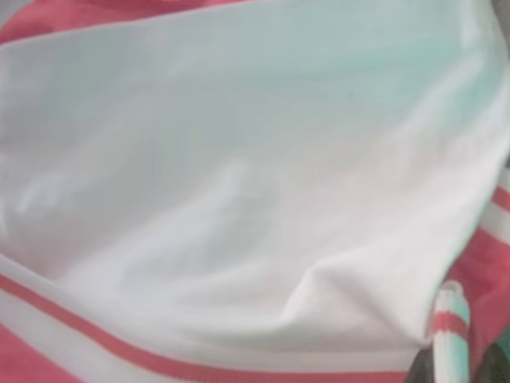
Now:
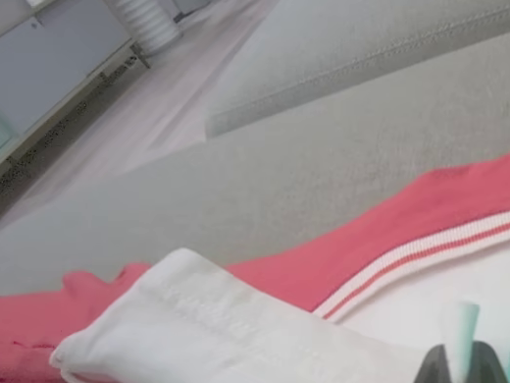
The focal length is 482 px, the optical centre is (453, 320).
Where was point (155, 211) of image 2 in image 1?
out of view
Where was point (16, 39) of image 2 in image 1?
out of view
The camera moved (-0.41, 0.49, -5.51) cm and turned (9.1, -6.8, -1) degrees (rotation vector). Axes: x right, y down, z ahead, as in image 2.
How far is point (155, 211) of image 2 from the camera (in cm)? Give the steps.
In image 1: out of view, so can't triangulate
Depth ≈ 34.3 cm
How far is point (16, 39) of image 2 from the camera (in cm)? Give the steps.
In image 1: out of view, so can't triangulate
Depth ≈ 203.7 cm
